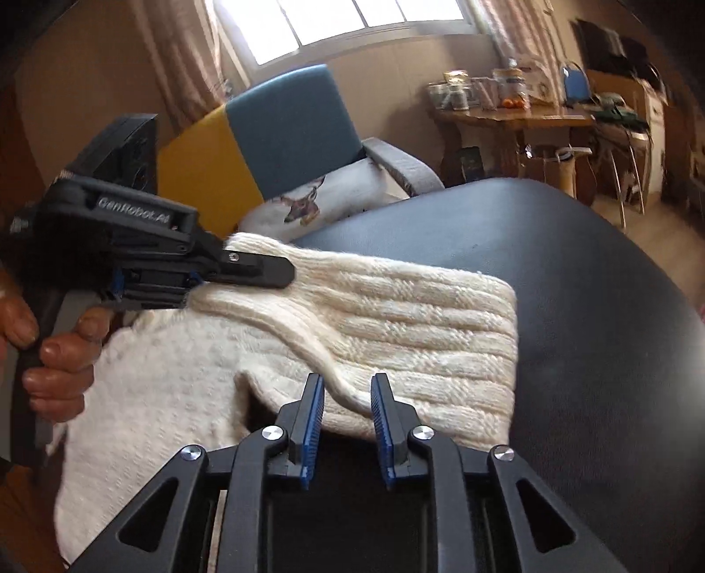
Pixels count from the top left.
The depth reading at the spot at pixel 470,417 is 12 centimetres.
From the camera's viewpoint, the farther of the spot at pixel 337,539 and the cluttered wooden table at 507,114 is the cluttered wooden table at 507,114.
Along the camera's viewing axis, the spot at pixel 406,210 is 36 centimetres out.
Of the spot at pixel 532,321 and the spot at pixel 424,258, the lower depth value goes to the spot at pixel 532,321.
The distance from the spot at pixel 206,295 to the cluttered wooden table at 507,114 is 97 centimetres.
